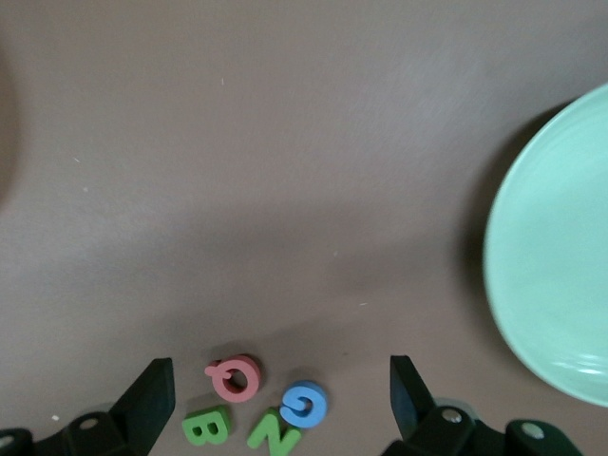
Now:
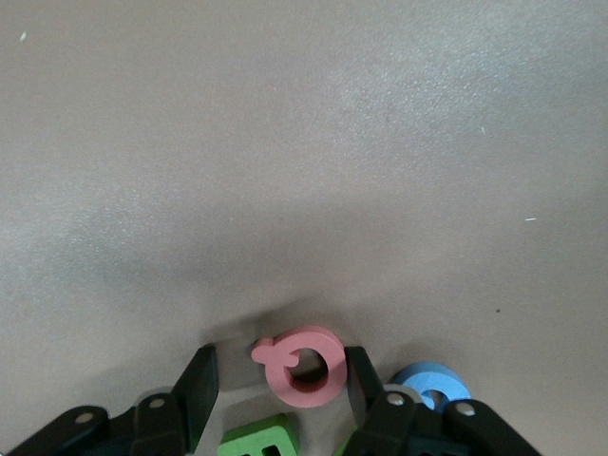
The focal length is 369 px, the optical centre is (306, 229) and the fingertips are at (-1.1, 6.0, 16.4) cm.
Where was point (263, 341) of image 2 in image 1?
[211, 363]
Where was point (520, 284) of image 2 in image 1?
[356, 340]
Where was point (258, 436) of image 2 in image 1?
[205, 416]
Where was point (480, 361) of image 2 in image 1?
[335, 383]
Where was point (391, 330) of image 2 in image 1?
[286, 358]
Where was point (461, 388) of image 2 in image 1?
[321, 398]
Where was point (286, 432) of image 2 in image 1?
[221, 415]
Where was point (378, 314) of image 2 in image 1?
[279, 347]
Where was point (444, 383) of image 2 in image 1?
[312, 395]
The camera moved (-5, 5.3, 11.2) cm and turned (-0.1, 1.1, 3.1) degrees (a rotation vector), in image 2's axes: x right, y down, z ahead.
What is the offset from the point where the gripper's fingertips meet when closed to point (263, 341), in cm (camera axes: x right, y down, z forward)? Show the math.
Match in image 1: (211, 363)
Lens distortion: small
With the camera's turn undone = (211, 363) rotated by (0.1, -1.1, -3.1) degrees = (211, 368)
Disparity in x = 211 − 263 = -52 px
Pixels from centre = 211 − 306 = -95 px
Depth = (focal length × move right − pixels from centre × move ahead) ÷ disparity = (369 × (-5) − (-95) × 11.2) ÷ (-52) = (-1845 − (-1064)) ÷ (-52) = -781 ÷ (-52) = 15.0 cm
Right of the camera = (x − centre x) × depth ÷ focal length = (263 − 306) × 15.0 ÷ 369 = -1.7 cm
Down from the camera = (y − centre y) × depth ÷ focal length = (341 − 229) × 15.0 ÷ 369 = 4.6 cm
From the fingertips = (right, down, depth) − fingertips = (-1.7, 4.6, 15.0) − (-1.1, 6.0, 16.4) = (-0.6, -1.4, -1.4) cm
Between the fingers? maybe
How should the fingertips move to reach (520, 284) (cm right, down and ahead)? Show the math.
Match in image 1: (356, 340)
Lens distortion: small
With the camera's turn undone = (356, 340) rotated by (0.1, -1.1, -3.1) degrees = (355, 336)
Disparity in x = 355 − 520 = -165 px
Pixels from centre = 355 − 306 = 49 px
Depth = (focal length × move right − pixels from centre × move ahead) ÷ disparity = (369 × (-5) − 49 × 11.2) ÷ (-165) = (-1845 − 548.8) ÷ (-165) = -2393.8 ÷ (-165) = 14.5 cm
Right of the camera = (x − centre x) × depth ÷ focal length = (520 − 306) × 14.5 ÷ 369 = 8.4 cm
Down from the camera = (y − centre y) × depth ÷ focal length = (284 − 229) × 14.5 ÷ 369 = 2.2 cm
From the fingertips = (right, down, depth) − fingertips = (8.4, 2.2, 14.5) − (-1.1, 6.0, 16.4) = (9.5, -3.8, -1.9) cm
Between the fingers? no
